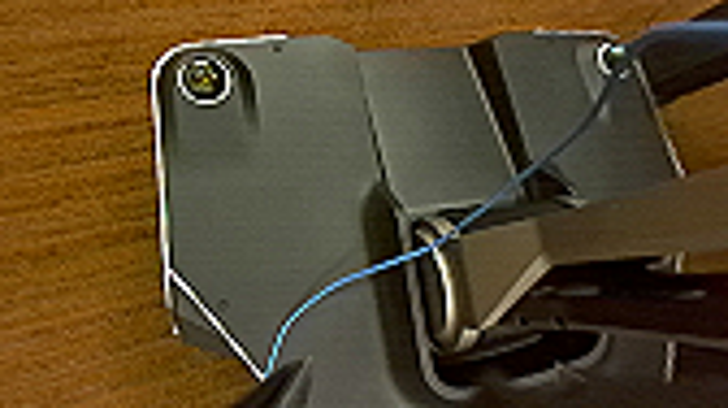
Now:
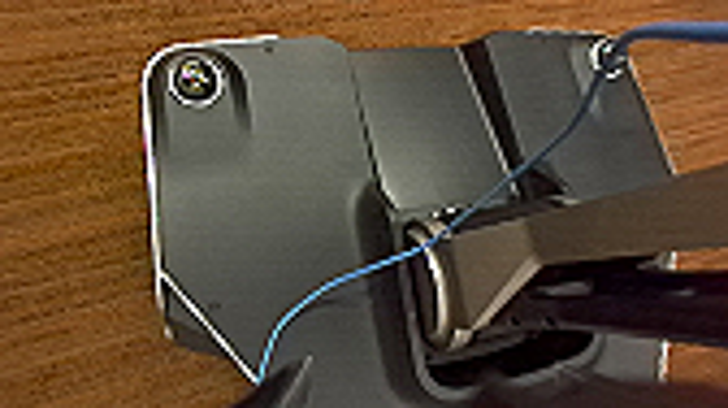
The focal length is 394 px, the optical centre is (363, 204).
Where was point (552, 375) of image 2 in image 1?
[555, 375]
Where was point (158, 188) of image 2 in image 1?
[166, 185]
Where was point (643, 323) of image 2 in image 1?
[654, 324]
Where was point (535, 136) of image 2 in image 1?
[542, 137]
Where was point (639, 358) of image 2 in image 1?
[646, 358]
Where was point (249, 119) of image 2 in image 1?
[257, 117]
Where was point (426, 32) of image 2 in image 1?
[434, 32]
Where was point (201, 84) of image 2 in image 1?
[210, 83]
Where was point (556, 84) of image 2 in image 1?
[564, 85]
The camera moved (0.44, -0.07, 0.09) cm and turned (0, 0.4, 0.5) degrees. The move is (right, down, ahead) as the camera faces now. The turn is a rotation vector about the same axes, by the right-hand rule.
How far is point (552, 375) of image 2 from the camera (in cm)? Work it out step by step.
Same point in image 1: (555, 375)
Lens distortion: small
Corrected for the turn = (555, 375) rotated by (0, -0.4, -0.5) degrees = (553, 373)
Disparity in y = 373 - 375 = -2 px, too small to triangulate
Depth by eye: about 40.4 cm
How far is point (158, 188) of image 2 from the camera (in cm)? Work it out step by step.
Same point in image 1: (166, 185)
Lens distortion: small
Corrected for the turn = (166, 185) rotated by (0, -0.4, -0.5) degrees = (162, 187)
Disparity in x = 162 - 158 = 4 px, too small to triangulate
Depth by eye: about 39.2 cm
